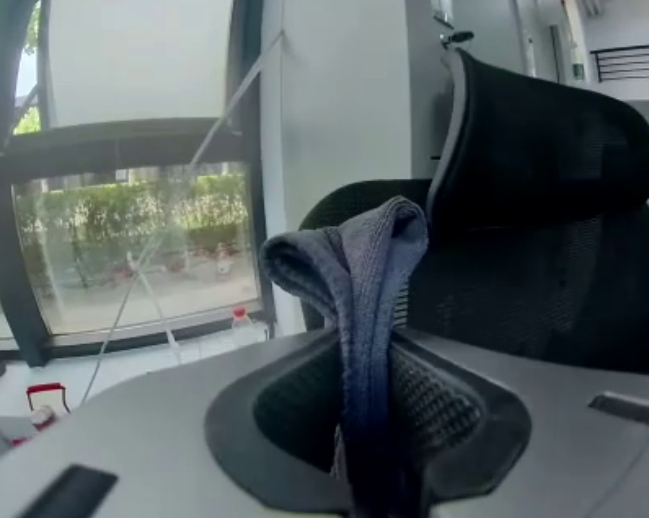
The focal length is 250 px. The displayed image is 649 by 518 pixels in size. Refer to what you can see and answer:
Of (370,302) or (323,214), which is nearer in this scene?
(370,302)

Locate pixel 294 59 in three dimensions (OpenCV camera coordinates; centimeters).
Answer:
(-7.5, -40.6, 41.2)

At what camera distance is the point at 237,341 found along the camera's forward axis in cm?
70.6

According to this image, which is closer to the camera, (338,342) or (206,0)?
(338,342)

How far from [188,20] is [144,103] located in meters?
0.351

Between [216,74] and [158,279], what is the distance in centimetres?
78.8

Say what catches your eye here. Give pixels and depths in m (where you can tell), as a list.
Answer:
- folded blue-grey cloth (367, 316): 0.092 m
- chair (558, 233)

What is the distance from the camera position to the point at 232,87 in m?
0.767

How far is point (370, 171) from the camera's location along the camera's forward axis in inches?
10.75

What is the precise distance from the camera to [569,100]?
0.165 m

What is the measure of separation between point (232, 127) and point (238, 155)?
0.099m

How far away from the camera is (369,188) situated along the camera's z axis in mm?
184

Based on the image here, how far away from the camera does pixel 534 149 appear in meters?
0.161

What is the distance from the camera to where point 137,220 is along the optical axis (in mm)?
764

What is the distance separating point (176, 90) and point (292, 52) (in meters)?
0.568

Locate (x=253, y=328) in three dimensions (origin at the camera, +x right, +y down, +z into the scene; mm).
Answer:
(-205, 203, 726)

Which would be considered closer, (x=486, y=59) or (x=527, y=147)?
(x=527, y=147)

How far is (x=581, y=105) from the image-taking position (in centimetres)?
16.3
